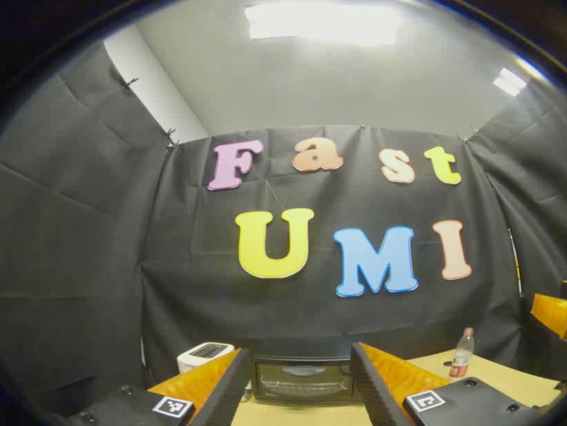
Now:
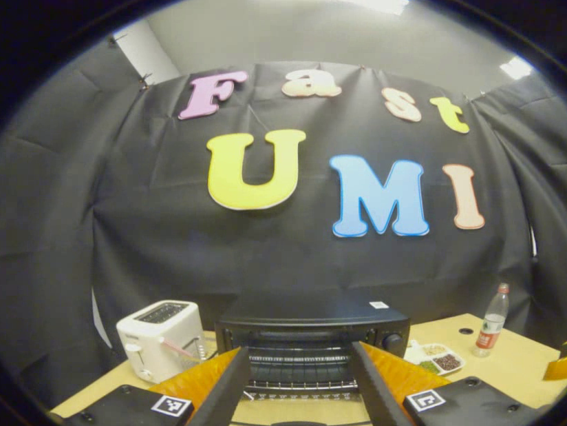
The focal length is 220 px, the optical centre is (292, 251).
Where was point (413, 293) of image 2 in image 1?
[404, 336]
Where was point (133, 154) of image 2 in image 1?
[172, 220]
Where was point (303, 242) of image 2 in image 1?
[313, 301]
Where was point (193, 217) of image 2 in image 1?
[227, 280]
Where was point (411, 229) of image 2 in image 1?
[402, 286]
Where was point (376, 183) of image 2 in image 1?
[372, 251]
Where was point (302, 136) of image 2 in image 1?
[311, 214]
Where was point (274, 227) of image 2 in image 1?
[291, 289]
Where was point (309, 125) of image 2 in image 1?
[317, 201]
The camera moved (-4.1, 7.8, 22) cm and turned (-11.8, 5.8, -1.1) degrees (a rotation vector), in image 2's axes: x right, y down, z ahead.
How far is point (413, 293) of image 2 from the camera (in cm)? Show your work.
Same point in image 1: (404, 336)
Lens distortion: too large to triangulate
Depth by eye ≈ 68.0 cm
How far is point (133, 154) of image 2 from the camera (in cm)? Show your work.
Same point in image 1: (172, 220)
Lens distortion: too large to triangulate
Depth by eye ≈ 65.7 cm
